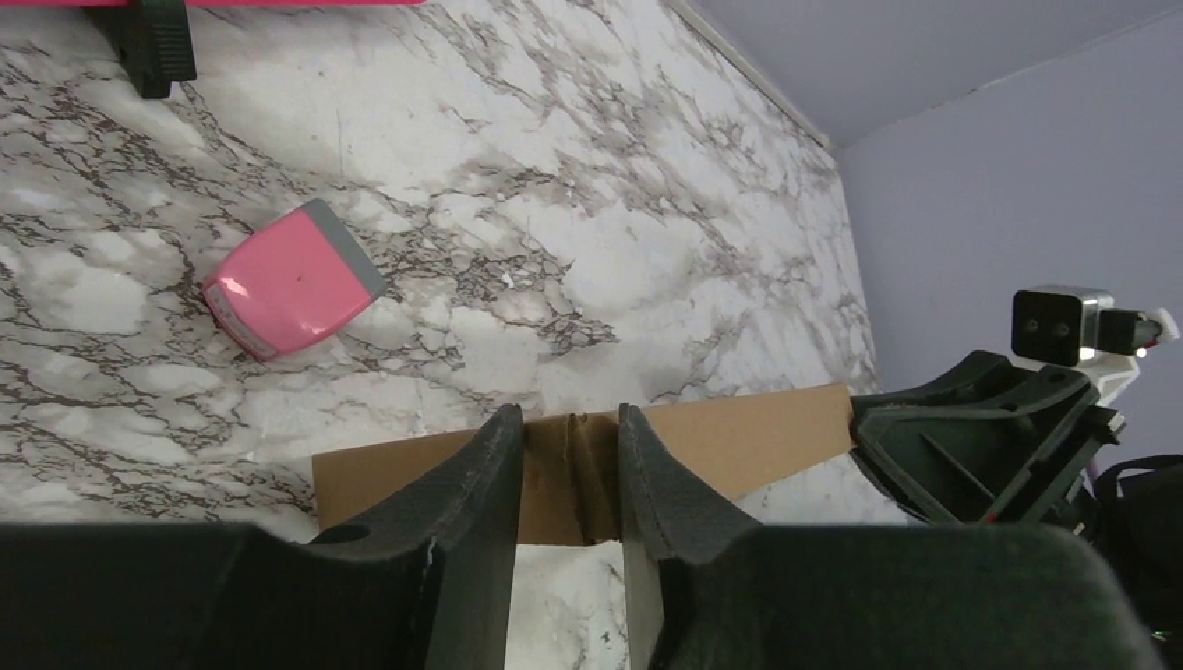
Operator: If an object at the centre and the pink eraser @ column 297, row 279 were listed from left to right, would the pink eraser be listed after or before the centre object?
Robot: before
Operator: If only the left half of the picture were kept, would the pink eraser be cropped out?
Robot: no
